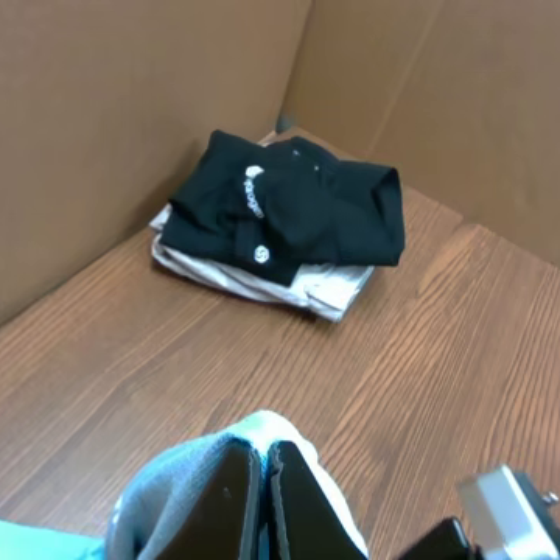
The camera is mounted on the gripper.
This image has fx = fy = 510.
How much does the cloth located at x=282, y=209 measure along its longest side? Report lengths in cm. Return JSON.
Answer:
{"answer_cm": 28.9}
